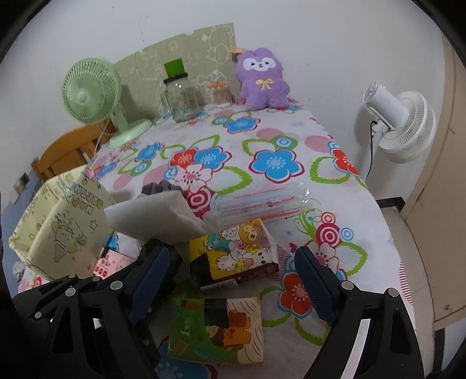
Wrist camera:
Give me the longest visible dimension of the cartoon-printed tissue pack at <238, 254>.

76 millimetres

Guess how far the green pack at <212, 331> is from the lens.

103 millimetres

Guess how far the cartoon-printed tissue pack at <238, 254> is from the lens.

145 millimetres

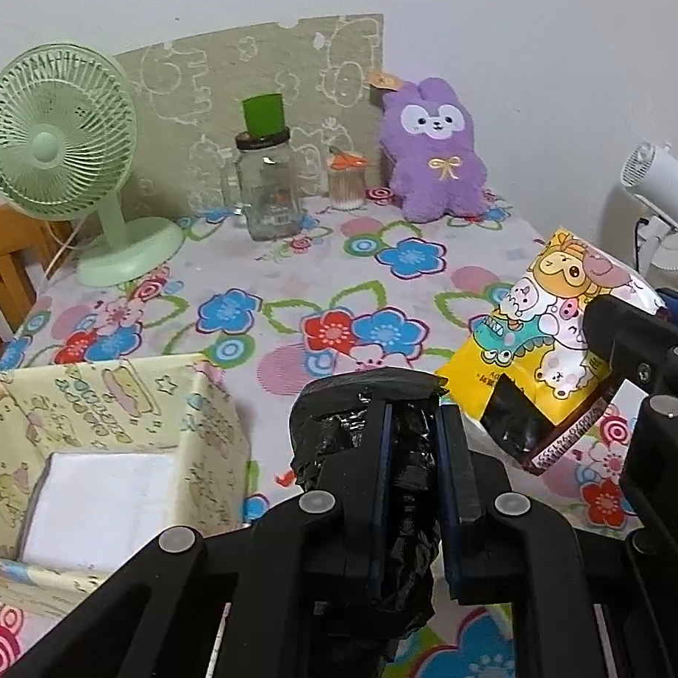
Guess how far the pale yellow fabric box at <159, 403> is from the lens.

263 millimetres

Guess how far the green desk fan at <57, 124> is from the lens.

346 millimetres

